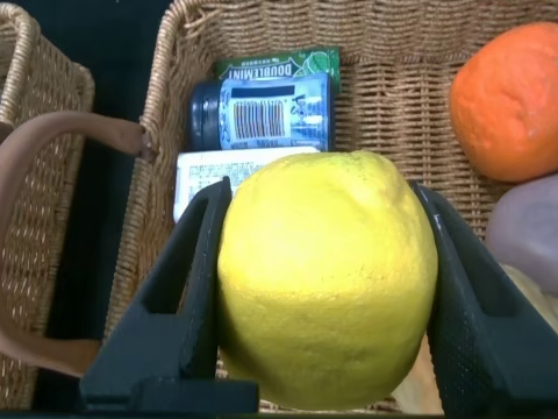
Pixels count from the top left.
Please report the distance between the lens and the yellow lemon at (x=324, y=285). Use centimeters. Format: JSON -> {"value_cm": 9}
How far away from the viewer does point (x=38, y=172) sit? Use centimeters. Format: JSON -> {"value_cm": 24}
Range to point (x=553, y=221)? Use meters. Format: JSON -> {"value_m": 0.16}
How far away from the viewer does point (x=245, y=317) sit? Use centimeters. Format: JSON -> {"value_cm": 9}
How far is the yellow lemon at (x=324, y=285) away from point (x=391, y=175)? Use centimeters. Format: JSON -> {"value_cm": 4}
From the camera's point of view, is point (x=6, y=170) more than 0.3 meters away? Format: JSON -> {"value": false}
